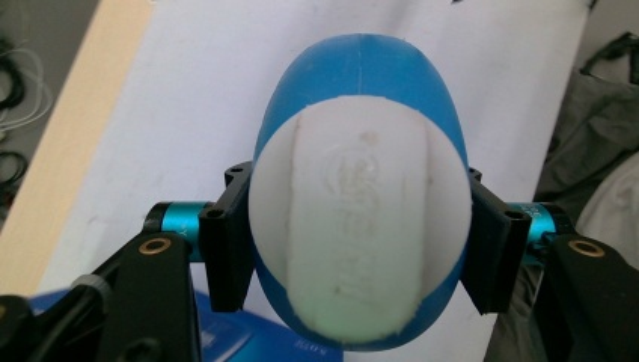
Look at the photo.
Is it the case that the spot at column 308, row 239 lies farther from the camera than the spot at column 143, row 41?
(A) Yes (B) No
B

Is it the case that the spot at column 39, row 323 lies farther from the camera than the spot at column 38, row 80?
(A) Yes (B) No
B

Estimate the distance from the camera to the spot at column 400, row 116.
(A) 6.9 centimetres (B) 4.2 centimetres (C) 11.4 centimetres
A

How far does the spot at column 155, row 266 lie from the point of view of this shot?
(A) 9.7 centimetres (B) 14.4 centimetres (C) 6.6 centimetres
C

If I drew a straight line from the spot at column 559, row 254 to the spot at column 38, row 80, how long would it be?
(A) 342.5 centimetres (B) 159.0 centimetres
B

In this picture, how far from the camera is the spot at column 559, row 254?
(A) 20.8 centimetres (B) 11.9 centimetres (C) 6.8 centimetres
C

